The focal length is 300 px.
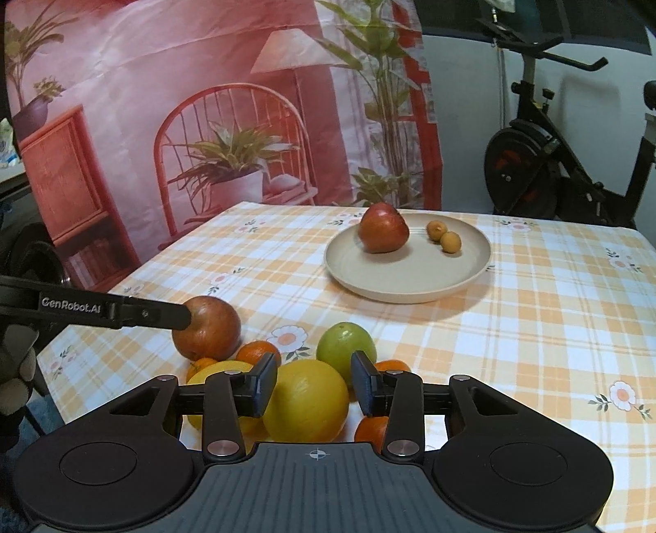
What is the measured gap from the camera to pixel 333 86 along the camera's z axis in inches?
28.64

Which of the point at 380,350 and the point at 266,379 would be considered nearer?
the point at 266,379

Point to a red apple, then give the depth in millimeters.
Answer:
(383, 232), 348 millimeters

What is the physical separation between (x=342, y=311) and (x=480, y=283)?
0.154 m

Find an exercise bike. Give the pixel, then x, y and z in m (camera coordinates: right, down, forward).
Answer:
(545,163), at (0.915, -0.485, 0.875)

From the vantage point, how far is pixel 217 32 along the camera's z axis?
0.534m

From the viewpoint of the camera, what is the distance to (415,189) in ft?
3.241

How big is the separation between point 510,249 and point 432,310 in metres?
0.165

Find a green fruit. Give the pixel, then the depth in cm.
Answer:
(345, 344), 21.0 cm

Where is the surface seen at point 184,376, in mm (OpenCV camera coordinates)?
(-126, 87, 272)

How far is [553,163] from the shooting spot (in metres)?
0.851

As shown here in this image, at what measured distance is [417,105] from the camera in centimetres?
84.8

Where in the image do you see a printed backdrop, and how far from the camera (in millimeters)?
[204,122], 644 millimeters

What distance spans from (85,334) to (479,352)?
512mm

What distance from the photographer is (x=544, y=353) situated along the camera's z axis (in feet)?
0.652

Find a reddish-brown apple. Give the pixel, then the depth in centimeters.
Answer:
(206,328), 25.3 centimeters

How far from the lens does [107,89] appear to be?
0.490 meters

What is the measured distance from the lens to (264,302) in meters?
0.351

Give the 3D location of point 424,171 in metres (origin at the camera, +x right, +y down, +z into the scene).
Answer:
(0.388, -0.401, 0.968)

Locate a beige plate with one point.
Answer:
(471, 267)

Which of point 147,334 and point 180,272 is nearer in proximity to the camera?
point 147,334

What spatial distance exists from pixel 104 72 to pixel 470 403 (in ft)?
2.832

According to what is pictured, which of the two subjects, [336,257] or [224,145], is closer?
[336,257]
